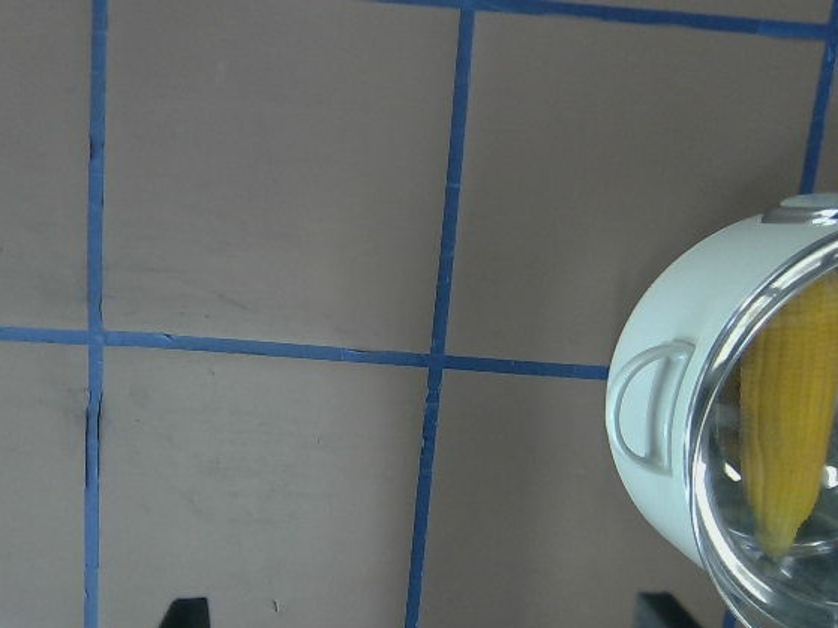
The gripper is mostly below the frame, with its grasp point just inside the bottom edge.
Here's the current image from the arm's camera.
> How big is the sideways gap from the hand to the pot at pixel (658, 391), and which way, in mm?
For the pot at pixel (658, 391): 151 mm to the right.
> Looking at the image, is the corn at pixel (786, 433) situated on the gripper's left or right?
The answer is right.
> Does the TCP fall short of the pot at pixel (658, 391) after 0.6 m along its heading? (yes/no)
no
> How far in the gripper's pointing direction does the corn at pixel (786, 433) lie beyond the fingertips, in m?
Looks like 0.248 m.
